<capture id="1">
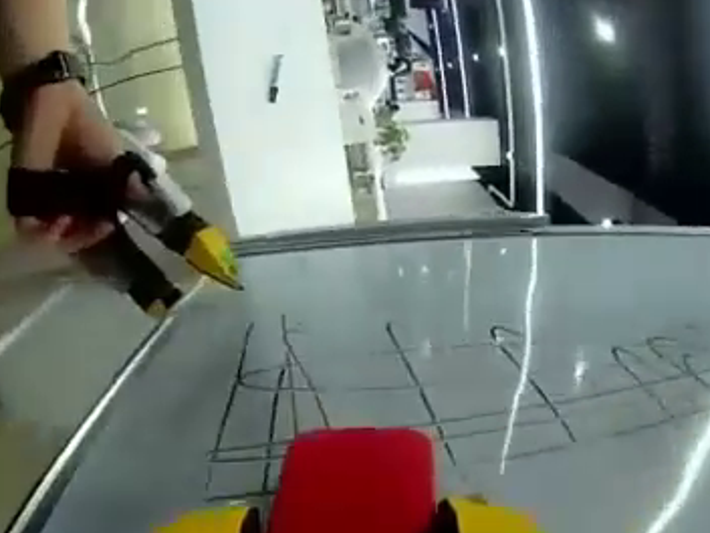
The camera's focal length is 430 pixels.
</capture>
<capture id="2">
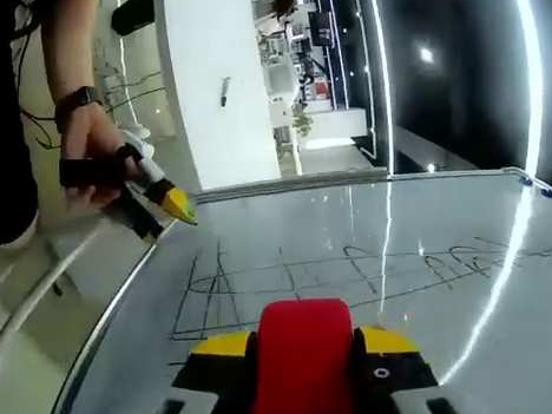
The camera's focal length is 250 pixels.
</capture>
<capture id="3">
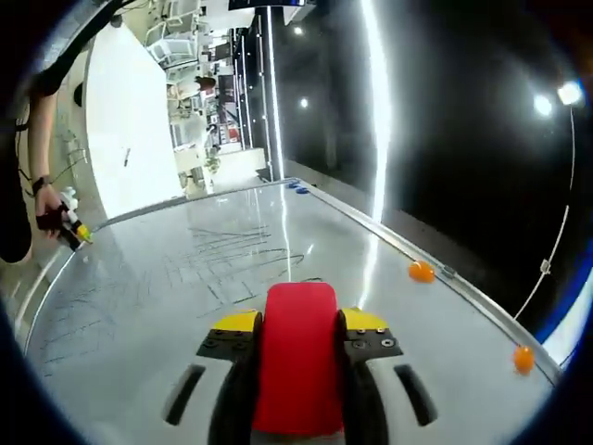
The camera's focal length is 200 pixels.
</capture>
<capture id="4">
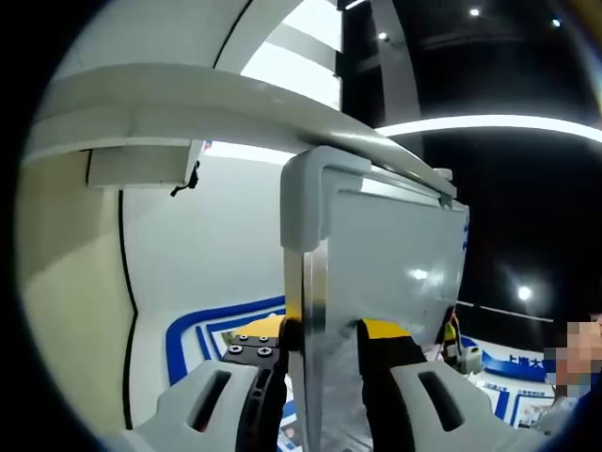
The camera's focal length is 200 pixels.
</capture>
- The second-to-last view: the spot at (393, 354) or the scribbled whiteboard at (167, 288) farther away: The scribbled whiteboard at (167, 288)
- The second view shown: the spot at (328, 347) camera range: 92 millimeters
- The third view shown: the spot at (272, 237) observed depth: 247 millimeters
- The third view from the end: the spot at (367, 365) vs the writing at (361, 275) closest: The spot at (367, 365)
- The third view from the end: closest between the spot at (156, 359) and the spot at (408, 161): The spot at (156, 359)
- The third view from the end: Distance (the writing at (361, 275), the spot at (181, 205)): 202 millimeters
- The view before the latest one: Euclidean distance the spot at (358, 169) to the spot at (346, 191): 402 millimeters
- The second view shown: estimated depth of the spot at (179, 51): 383 millimeters
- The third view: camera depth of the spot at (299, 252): 216 millimeters
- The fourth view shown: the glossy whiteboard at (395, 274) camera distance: 148 millimeters
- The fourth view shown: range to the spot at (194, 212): 1434 millimeters
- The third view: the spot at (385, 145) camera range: 1553 millimeters
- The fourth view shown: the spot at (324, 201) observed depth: 89 millimeters
